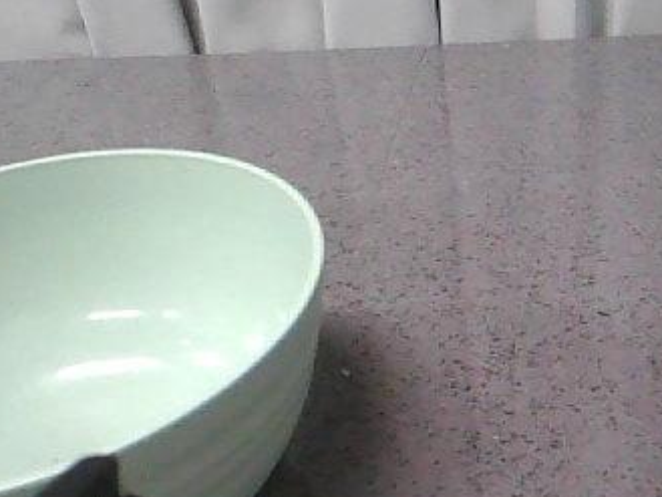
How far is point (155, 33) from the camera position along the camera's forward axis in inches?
31.44

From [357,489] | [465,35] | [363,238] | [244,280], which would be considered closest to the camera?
[357,489]

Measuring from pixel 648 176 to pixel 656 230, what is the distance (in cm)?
5.8

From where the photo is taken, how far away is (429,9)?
751mm

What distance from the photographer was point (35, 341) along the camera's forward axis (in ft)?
1.377

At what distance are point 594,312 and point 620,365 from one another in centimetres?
3.9

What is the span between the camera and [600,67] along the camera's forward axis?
0.678m

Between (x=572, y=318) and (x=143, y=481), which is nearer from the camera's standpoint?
(x=143, y=481)

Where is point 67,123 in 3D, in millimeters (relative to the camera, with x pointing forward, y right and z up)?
(708, -184, 87)

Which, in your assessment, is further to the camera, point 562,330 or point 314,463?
point 562,330

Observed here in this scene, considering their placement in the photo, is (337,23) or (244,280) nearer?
(244,280)

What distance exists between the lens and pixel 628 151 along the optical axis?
1.858 feet

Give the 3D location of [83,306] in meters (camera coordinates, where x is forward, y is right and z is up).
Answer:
(0.424, -0.103, -0.024)

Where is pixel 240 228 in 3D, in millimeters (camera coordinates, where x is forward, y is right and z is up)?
(389, -35, 8)

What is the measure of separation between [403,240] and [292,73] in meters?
0.270

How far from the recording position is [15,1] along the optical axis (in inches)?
31.81

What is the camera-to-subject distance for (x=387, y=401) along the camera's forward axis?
403 millimetres

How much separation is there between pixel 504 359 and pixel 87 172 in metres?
0.189

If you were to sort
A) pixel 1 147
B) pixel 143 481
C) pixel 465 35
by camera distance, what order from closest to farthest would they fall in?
pixel 143 481, pixel 1 147, pixel 465 35

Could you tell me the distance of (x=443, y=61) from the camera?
0.725 m

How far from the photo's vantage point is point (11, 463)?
38.8 cm

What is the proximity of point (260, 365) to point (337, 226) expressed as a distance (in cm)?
26.4

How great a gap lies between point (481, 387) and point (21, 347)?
0.623 feet
